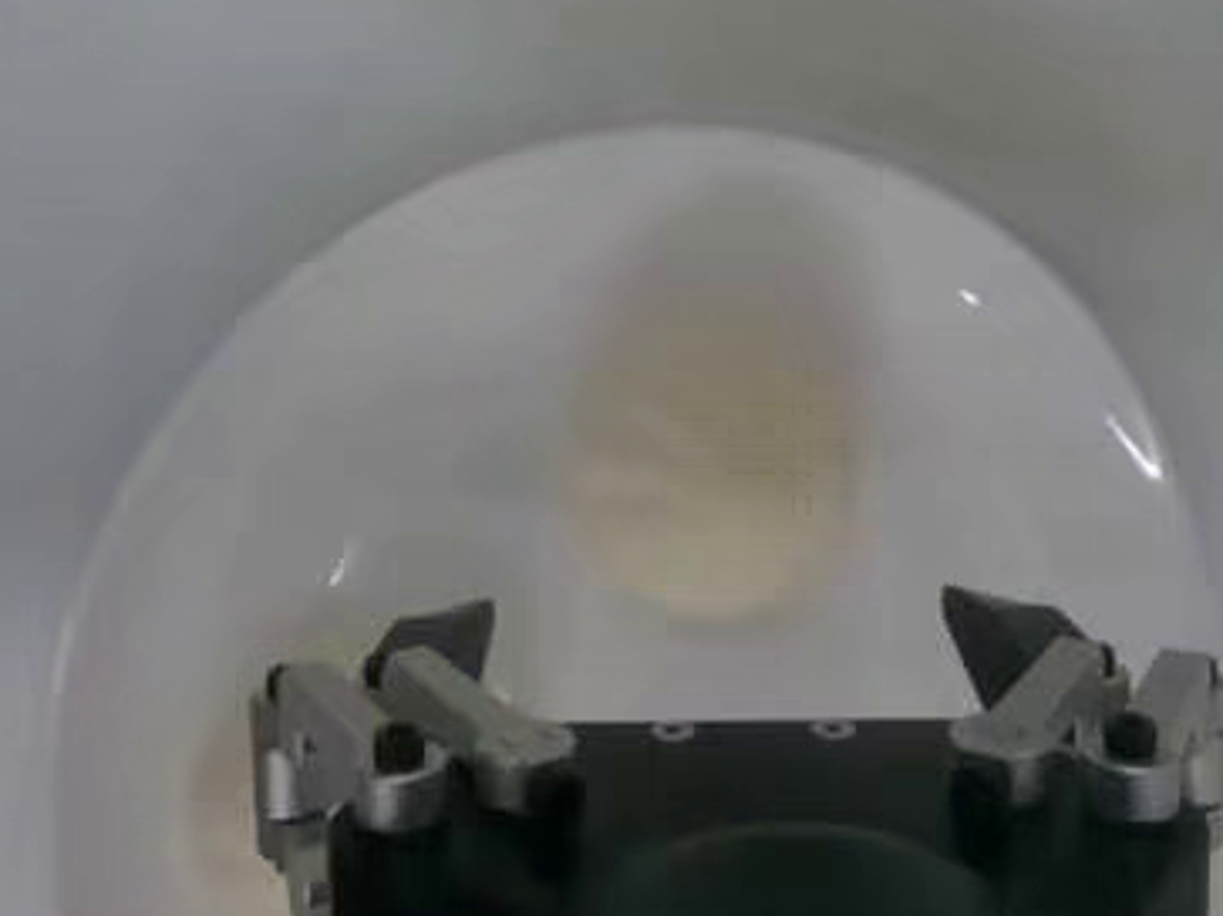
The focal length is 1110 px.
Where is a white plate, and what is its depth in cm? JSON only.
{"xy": [453, 422], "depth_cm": 28.4}
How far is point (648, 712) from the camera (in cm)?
30.5
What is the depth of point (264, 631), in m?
0.27
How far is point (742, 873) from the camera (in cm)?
13.4
